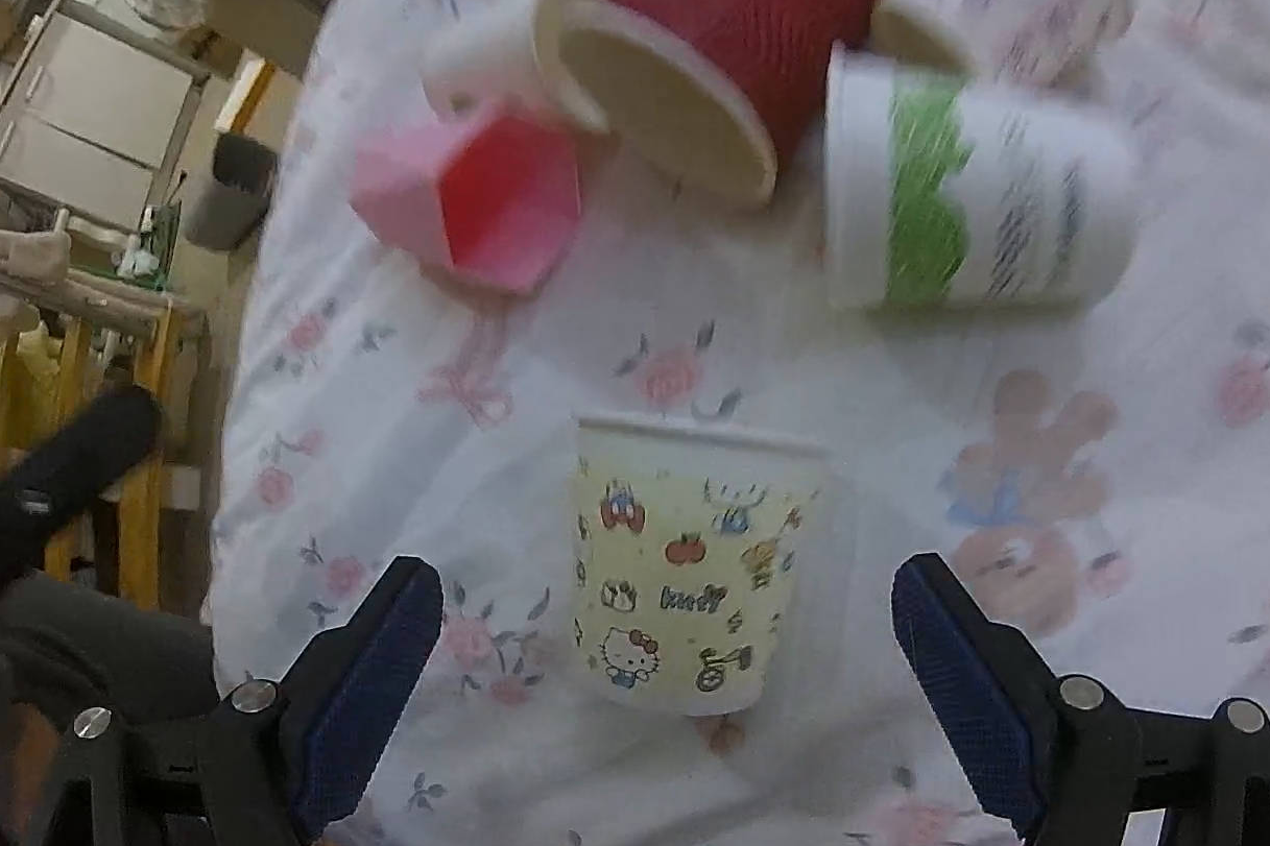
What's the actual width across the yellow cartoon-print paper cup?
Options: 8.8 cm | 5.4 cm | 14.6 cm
5.4 cm

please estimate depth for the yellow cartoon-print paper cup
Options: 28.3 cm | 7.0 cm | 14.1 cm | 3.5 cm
14.1 cm

